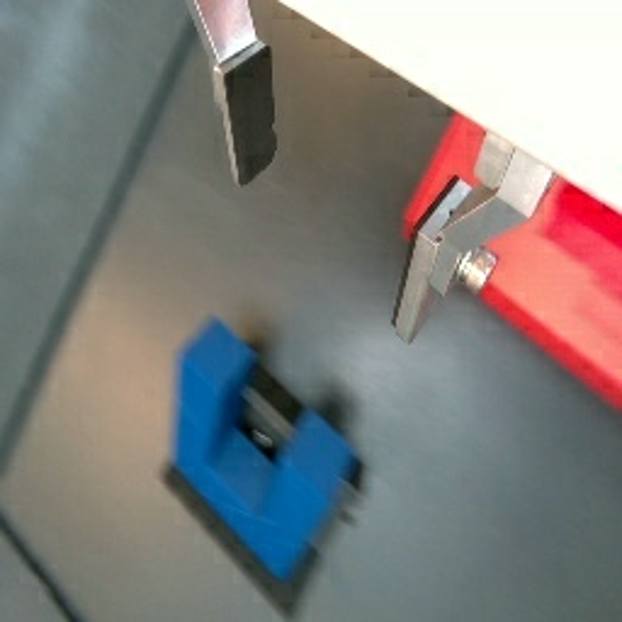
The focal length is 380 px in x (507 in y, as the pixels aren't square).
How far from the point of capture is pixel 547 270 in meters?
0.202

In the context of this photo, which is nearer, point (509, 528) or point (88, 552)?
point (509, 528)

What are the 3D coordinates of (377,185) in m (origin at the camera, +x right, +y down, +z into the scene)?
(0.054, -0.068, 0.277)

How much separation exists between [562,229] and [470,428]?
0.371 feet

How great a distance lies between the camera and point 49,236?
1.013ft

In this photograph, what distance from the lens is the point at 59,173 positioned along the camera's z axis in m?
0.299

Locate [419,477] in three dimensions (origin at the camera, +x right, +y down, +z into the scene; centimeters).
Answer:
(8.1, 8.8, 26.6)

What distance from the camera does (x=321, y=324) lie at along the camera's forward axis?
0.284 m

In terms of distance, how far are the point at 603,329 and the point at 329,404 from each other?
6.66 inches

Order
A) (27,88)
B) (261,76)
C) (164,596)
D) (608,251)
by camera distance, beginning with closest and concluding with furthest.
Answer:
1. (261,76)
2. (608,251)
3. (27,88)
4. (164,596)

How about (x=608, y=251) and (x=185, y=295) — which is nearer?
(x=608, y=251)

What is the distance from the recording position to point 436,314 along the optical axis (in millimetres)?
266

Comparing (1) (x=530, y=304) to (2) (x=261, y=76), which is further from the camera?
(1) (x=530, y=304)

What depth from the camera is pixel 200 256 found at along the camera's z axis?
1.008ft

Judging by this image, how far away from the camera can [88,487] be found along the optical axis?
327mm

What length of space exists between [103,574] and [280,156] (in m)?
0.303

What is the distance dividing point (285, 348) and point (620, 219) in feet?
0.711

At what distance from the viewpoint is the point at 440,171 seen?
216 millimetres

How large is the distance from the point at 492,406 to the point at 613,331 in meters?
0.078

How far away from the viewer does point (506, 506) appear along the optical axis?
0.830 ft

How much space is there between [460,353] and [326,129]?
156 millimetres

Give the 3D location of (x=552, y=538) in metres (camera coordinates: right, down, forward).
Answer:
(0.163, 0.112, 0.246)

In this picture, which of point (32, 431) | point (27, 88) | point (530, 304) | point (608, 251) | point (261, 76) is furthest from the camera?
point (32, 431)
